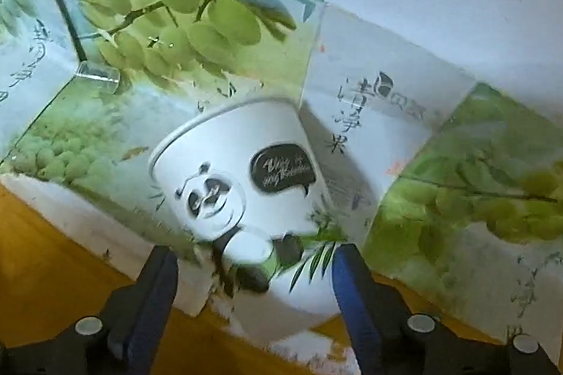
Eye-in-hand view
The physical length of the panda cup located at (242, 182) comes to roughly 8.6 centimeters.
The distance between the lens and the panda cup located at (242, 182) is 12.5 centimeters.
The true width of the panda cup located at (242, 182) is 5.2 centimeters.
